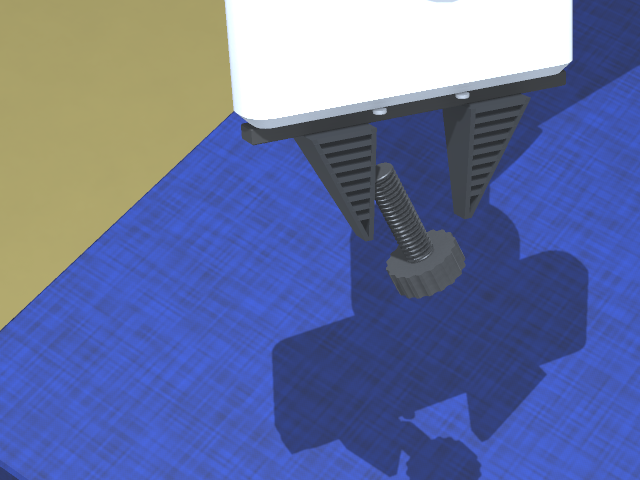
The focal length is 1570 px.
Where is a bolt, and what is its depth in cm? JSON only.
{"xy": [417, 248], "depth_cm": 59.0}
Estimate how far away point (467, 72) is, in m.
0.567
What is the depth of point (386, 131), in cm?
88.7
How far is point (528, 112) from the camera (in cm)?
89.6
